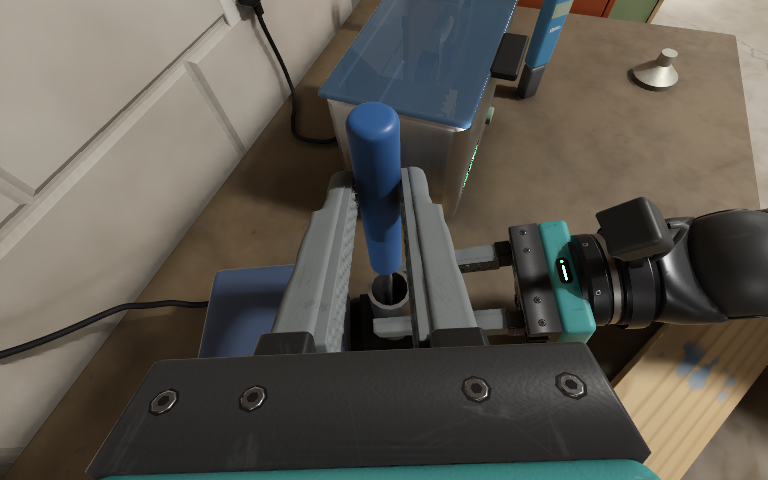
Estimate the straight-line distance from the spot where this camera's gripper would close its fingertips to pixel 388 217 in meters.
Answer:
0.016

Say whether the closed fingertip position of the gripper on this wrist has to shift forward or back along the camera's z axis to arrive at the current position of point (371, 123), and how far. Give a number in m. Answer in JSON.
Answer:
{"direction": "back", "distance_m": 0.041}

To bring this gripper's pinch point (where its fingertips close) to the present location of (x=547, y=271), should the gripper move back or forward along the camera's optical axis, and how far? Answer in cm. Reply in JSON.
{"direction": "forward", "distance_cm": 6.7}

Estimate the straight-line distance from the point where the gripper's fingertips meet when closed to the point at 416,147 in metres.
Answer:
0.166

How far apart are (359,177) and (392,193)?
1.7 centimetres

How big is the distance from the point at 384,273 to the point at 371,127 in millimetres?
115

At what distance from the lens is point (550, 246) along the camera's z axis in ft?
0.788

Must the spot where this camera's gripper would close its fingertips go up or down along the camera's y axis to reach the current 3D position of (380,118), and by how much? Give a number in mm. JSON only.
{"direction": "up", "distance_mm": 18}

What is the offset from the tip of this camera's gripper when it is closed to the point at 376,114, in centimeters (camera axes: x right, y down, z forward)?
(0.0, -2.0, -3.9)

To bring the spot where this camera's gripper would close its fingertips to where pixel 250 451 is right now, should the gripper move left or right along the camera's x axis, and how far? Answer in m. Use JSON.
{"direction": "left", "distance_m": 0.017}

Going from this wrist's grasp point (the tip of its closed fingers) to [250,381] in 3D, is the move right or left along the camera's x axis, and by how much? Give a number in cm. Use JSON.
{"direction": "left", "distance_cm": 2.1}

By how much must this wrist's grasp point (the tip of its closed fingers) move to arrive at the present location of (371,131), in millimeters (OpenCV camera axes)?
(-2, -12, -43)

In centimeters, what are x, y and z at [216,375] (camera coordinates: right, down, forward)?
(-3.0, 2.4, 6.1)

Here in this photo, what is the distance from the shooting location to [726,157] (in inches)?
17.19

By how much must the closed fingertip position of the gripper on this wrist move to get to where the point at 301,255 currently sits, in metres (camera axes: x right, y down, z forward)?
(-0.023, 0.031, -0.059)

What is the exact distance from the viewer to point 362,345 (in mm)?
339

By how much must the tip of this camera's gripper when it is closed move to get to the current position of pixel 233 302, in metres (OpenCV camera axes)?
(-0.122, 0.078, 0.119)

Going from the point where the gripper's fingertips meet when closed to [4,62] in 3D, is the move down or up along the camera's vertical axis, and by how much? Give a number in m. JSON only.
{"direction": "up", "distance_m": 0.100}

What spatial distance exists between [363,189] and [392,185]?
0.013m

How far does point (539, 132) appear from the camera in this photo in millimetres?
477
